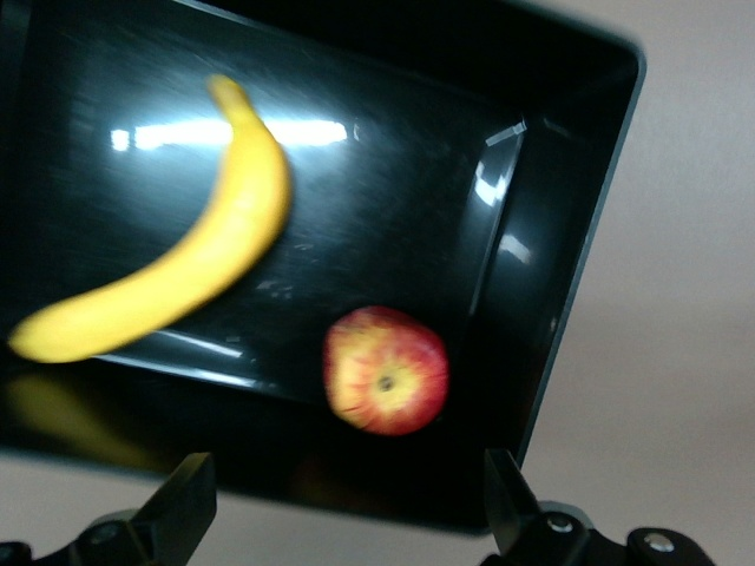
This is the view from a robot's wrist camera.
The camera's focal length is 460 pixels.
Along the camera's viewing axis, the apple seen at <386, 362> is 24.3 cm out.
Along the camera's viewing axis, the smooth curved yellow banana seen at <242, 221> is 25.0 cm out.
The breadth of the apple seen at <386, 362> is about 6.8 cm.
